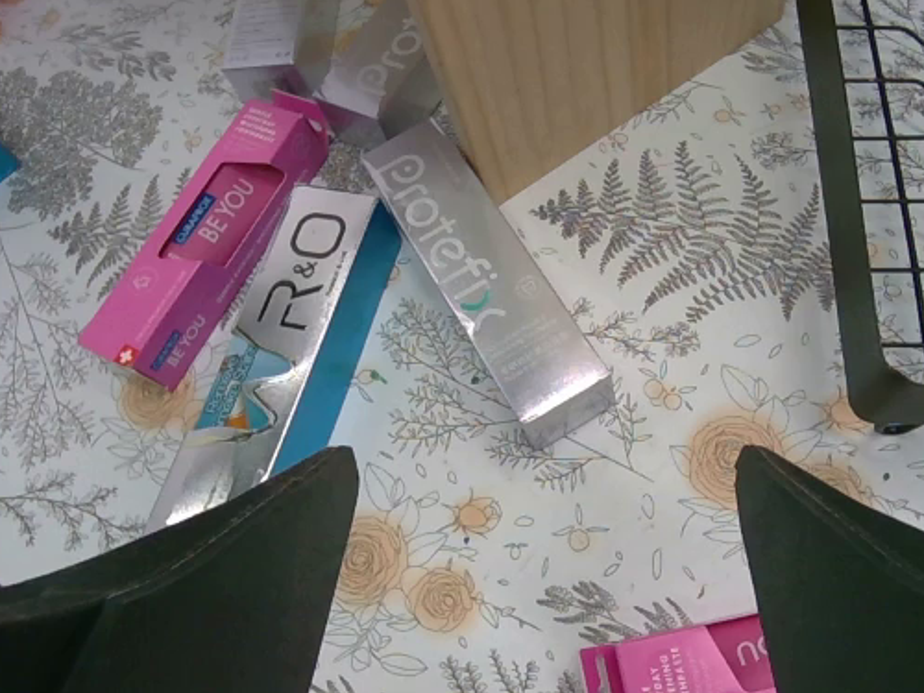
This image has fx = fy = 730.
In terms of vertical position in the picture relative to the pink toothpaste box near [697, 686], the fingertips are further up.
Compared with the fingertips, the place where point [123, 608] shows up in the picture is lower.
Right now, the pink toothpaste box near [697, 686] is 15.5 centimeters from the gripper tips.
